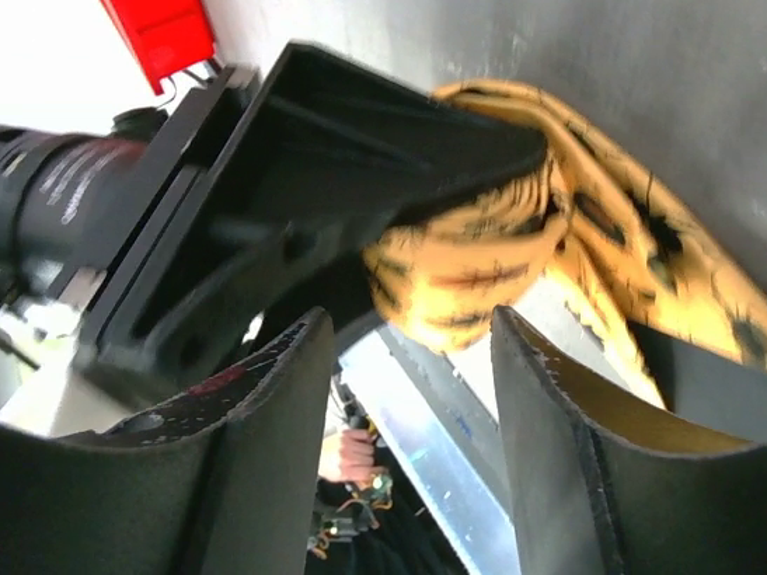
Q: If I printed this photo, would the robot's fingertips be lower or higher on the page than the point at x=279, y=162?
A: Lower.
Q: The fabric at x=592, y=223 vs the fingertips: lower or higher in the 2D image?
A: Higher.
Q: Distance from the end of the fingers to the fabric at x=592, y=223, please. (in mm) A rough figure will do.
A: 57mm.
